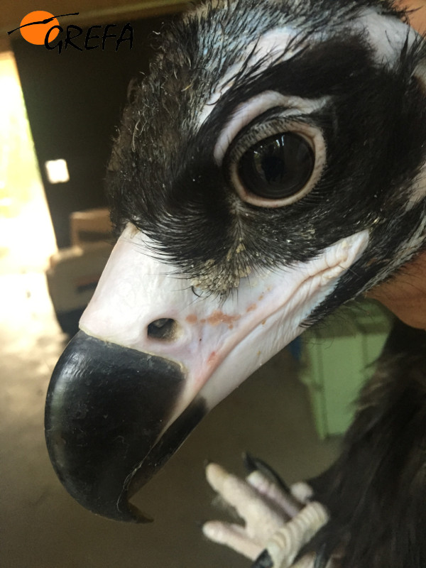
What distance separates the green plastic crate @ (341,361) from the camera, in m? 1.309 m
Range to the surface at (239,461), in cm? 138.3 cm
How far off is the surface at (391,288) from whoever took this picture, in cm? 118.8 cm
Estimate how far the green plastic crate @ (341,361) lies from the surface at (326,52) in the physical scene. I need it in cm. 71.6 cm
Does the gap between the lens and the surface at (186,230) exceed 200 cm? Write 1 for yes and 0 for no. 0
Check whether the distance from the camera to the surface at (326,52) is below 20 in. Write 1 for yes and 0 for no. 0
